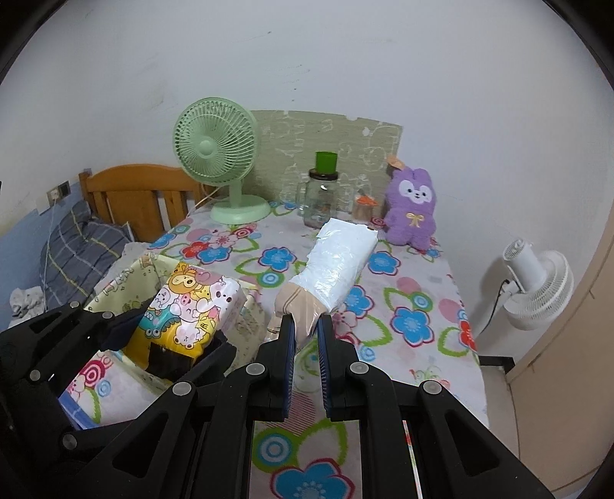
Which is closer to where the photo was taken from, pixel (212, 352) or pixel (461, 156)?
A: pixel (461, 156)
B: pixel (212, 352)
B
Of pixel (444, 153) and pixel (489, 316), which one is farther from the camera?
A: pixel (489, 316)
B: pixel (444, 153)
A
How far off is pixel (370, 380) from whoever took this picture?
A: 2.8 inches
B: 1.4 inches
A
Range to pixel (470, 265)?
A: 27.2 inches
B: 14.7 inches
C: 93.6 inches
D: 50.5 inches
A
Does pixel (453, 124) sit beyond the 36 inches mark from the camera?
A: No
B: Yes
A
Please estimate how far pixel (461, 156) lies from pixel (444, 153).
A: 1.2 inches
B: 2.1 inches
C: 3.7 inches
B
